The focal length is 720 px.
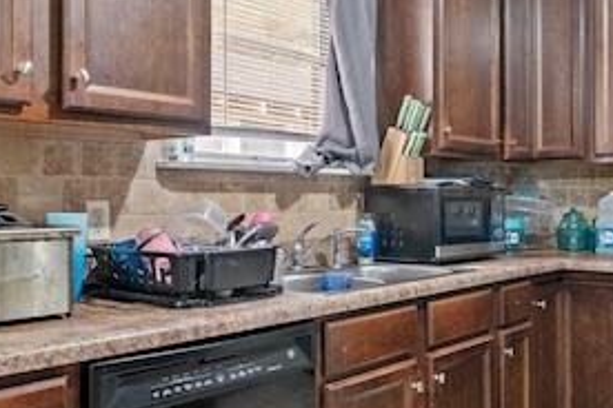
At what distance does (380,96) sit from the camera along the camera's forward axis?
3.07 metres

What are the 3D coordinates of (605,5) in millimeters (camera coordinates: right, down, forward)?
(1407, -935, 3239)

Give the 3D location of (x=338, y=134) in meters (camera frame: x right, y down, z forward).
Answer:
(0.14, -0.27, 2.80)

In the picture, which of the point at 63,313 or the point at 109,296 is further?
the point at 109,296

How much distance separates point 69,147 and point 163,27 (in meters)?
0.46

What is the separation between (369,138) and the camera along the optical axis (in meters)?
2.89

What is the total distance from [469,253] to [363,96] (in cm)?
76

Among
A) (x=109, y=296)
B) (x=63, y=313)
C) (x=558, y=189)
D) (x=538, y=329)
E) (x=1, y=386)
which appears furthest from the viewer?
(x=558, y=189)

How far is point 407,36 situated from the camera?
2.98 m

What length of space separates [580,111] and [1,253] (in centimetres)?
268

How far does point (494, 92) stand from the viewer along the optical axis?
3.26 metres

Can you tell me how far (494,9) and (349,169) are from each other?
109 cm

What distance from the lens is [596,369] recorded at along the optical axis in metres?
2.89

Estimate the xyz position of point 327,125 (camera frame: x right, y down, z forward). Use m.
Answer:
(0.09, -0.30, 2.79)

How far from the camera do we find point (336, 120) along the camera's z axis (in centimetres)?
280

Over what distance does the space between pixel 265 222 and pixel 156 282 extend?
38 centimetres

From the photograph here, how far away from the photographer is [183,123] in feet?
6.56

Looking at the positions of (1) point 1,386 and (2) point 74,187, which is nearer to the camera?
(1) point 1,386

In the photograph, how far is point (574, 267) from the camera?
2908 millimetres

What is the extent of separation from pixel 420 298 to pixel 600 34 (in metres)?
1.82

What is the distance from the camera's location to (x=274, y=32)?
2703 mm

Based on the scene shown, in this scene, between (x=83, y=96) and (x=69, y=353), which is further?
(x=83, y=96)

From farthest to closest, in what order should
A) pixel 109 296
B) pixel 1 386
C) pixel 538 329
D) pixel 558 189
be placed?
pixel 558 189
pixel 538 329
pixel 109 296
pixel 1 386
